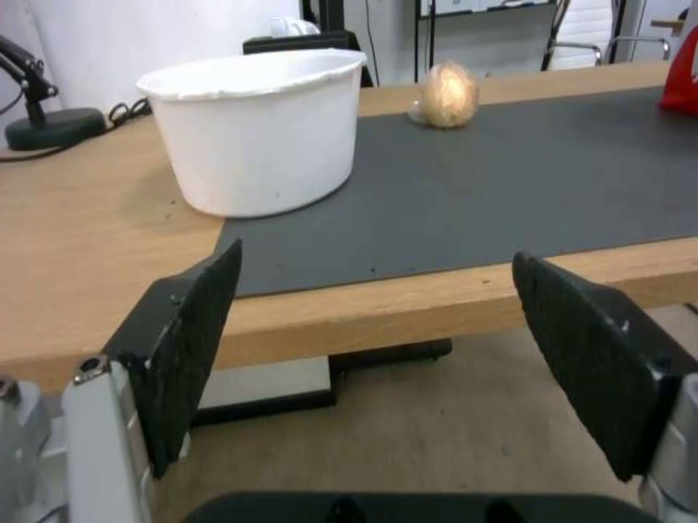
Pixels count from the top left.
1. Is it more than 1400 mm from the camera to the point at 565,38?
Yes.
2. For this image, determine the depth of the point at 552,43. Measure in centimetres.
224
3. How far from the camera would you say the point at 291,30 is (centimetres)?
70
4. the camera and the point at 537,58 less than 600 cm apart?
Yes.
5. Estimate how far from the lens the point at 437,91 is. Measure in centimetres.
50
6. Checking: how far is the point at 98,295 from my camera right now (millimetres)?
274
